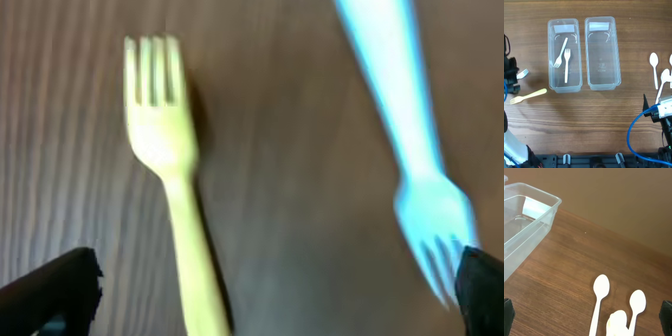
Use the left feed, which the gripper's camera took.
forward distance from the gripper tips along the approach axis to the white fork located at <392, 83> = 2.3 inches
forward distance from the gripper tips along the approach axis to the cream fork located at <172, 173> = 2.3 inches
lateral correction for the white fork located at <392, 83> = right
